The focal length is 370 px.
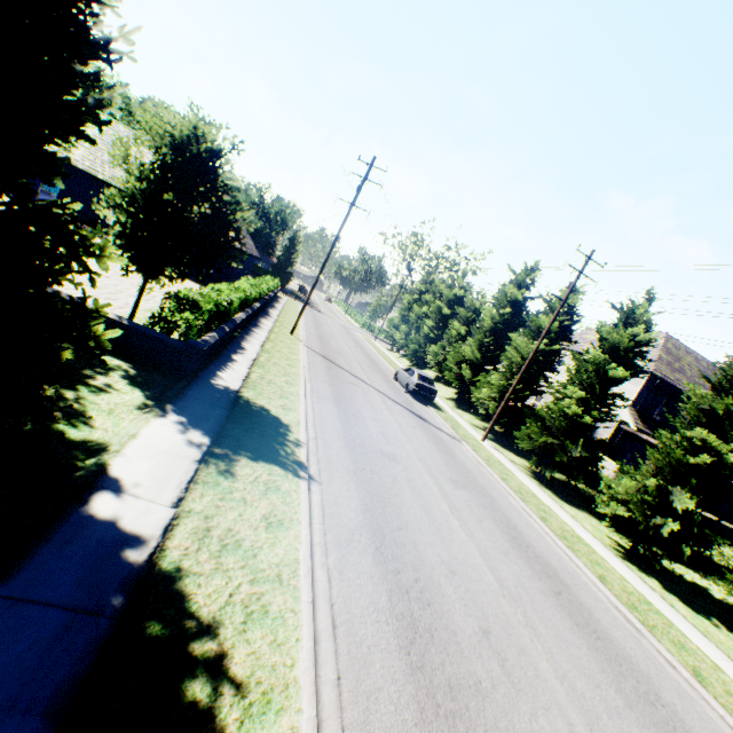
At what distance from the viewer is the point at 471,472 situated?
48.0 feet

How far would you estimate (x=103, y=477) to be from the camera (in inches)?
205

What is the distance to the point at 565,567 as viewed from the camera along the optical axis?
33.8ft

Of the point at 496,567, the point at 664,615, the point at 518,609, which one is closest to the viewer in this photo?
the point at 518,609

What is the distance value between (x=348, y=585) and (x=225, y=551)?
1.99 meters

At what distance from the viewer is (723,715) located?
714 cm

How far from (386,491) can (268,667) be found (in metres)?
5.68

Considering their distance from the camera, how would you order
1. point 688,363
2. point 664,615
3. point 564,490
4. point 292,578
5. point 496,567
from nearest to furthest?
point 292,578 → point 496,567 → point 664,615 → point 564,490 → point 688,363

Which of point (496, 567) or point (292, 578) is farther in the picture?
point (496, 567)

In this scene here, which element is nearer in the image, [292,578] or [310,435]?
[292,578]

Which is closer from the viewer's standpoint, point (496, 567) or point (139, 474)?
point (139, 474)

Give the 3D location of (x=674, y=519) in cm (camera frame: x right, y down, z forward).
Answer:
(1092, 543, 1302)

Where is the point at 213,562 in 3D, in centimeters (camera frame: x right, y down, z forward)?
(-198, 254, 474)

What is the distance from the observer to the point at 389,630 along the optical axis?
524 centimetres

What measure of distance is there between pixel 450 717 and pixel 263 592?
2.71m

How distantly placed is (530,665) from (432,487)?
5360 millimetres

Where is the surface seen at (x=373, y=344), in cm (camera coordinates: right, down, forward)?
(97, -291, 4781)

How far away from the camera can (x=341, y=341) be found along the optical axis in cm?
3434

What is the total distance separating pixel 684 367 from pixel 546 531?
23.2 meters

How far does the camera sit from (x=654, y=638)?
8.64 meters

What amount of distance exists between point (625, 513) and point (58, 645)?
643 inches

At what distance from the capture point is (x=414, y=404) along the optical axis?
22.2m

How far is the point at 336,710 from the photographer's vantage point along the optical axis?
12.8 ft
